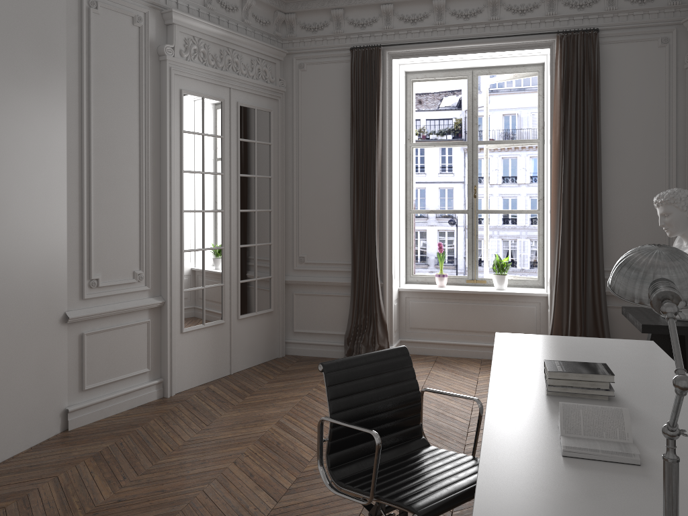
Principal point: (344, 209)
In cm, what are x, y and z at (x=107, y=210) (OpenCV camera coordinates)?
(-175, 1, 440)

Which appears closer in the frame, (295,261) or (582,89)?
(582,89)

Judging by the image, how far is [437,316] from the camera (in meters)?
6.14

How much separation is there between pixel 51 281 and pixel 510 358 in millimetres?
2979

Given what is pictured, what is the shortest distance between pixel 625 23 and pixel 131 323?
4911 millimetres

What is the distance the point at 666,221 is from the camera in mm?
4187

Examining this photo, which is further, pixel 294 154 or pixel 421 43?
pixel 294 154

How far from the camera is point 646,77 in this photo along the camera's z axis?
5280 millimetres

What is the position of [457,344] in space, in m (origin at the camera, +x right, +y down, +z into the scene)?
(1.16, 1.37, 6.06)

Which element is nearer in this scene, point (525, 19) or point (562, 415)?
point (562, 415)

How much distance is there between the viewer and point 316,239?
6123mm

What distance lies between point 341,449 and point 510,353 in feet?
4.15

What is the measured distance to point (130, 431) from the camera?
407 cm

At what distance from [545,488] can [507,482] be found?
103 mm

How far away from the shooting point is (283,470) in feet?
11.4

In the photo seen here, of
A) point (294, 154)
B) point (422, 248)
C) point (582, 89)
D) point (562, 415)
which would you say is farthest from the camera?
point (422, 248)

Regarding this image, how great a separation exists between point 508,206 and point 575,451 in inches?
292

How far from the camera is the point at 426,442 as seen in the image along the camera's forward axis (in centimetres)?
257

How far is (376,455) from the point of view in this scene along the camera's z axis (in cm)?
202

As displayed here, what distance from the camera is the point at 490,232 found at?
910cm

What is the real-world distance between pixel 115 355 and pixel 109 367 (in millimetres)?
101

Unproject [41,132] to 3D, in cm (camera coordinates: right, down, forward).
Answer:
(-198, -51, 390)

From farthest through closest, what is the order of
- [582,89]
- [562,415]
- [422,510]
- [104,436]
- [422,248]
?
[422,248]
[582,89]
[104,436]
[562,415]
[422,510]
